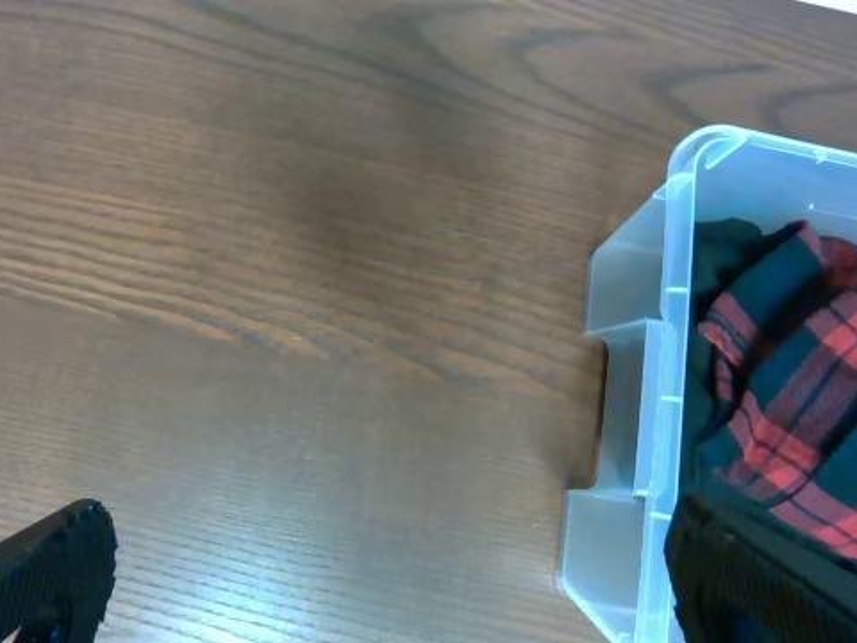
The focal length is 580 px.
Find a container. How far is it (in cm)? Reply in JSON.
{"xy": [748, 175], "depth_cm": 30.3}
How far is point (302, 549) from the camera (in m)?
0.35
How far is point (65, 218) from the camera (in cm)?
37.4
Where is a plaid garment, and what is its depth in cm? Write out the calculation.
Position in the image: (823, 331)
Edge pixels: (820, 240), (820, 542)
Apparent size = 542 - 240 = 302 px
Physical size ~ 16.7 cm
Distance = focal length * physical size / apparent size = 580 * 16.7 / 302 = 32.1 cm
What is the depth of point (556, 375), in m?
0.39
